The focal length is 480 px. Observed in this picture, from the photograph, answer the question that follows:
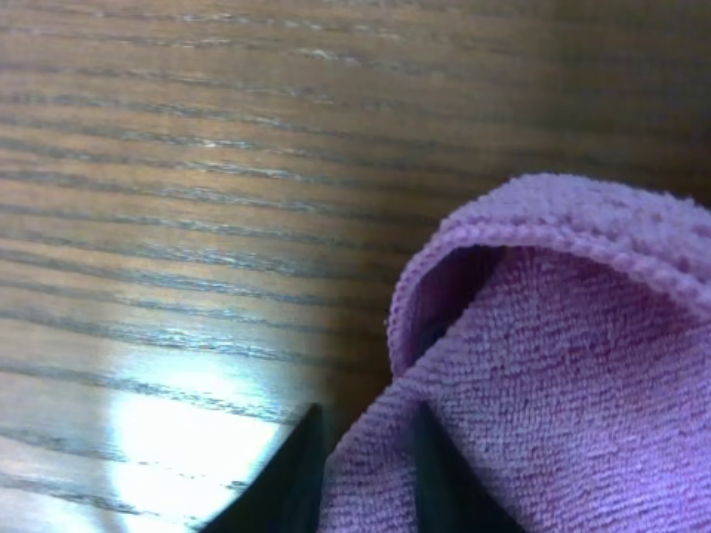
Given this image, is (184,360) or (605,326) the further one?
(184,360)

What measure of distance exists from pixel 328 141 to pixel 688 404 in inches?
3.69

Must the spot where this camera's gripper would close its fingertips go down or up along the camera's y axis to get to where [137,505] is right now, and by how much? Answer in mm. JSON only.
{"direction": "down", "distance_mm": 23}

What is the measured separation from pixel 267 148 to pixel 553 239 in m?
0.069

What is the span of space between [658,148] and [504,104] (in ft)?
0.121

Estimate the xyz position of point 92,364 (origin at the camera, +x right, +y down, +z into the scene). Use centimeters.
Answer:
(-6.2, 2.3, 11.5)

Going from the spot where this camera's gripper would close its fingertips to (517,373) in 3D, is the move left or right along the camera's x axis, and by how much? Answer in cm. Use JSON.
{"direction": "right", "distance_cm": 2.9}

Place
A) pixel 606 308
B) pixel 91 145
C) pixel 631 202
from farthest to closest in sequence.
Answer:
1. pixel 91 145
2. pixel 606 308
3. pixel 631 202

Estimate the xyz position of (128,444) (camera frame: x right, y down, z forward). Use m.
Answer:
(-0.054, 0.043, 0.116)

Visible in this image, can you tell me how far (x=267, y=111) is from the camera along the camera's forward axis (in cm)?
11.1

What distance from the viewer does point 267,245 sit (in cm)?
11.2

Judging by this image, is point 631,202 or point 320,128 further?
point 320,128

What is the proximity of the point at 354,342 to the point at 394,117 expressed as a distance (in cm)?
5.3

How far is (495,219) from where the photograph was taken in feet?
0.244

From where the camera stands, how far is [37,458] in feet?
0.382

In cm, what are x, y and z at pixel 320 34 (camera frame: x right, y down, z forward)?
(-0.8, -5.3, 10.9)

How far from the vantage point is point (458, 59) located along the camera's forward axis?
10.8 centimetres

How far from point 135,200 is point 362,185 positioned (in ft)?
0.173

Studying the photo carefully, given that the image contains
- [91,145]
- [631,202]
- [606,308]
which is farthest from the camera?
[91,145]

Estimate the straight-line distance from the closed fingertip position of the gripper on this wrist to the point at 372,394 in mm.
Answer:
19

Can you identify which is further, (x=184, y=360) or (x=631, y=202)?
(x=184, y=360)

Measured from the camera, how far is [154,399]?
0.115m

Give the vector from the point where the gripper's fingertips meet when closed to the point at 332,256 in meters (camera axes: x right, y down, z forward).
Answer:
(-0.008, -0.037, 0.017)

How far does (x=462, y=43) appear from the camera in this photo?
0.355ft

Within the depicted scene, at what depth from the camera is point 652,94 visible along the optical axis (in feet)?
0.351

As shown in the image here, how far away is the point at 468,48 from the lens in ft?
0.355

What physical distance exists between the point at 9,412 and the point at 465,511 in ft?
0.365
